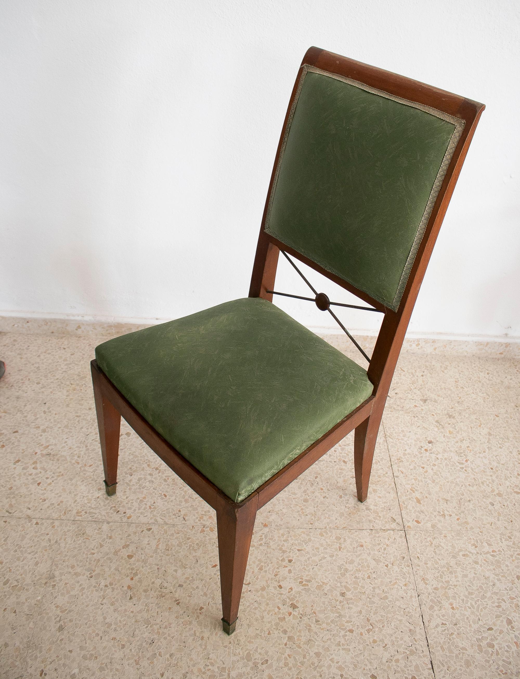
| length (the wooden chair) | 1.10 m |
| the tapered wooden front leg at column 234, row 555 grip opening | 0.05 m |
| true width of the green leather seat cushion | 0.38 m |
